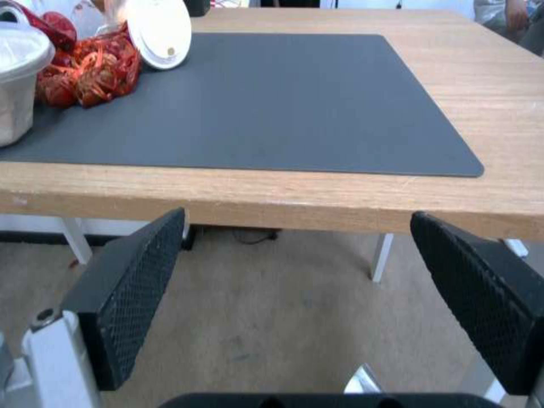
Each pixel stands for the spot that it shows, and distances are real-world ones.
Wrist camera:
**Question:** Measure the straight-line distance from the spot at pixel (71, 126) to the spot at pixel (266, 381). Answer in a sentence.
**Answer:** The actual distance between the spot at pixel (71, 126) and the spot at pixel (266, 381) is close to 75.6 cm.

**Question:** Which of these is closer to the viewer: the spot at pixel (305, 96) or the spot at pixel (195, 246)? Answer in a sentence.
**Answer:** Comparing the spot at pixel (305, 96) with the spot at pixel (195, 246), the nearer to the camera is the spot at pixel (305, 96).

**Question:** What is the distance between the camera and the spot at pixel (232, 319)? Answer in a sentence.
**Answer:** The z-distance from the camera to the spot at pixel (232, 319) is 98.8 cm.

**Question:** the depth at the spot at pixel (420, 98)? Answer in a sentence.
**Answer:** The spot at pixel (420, 98) appears at a camera distance of 34.3 cm.

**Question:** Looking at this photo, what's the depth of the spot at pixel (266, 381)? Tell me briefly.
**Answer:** The spot at pixel (266, 381) sits 85.7 cm from the camera.

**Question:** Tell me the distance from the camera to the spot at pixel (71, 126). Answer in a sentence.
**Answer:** The depth at the spot at pixel (71, 126) is 31.4 cm.

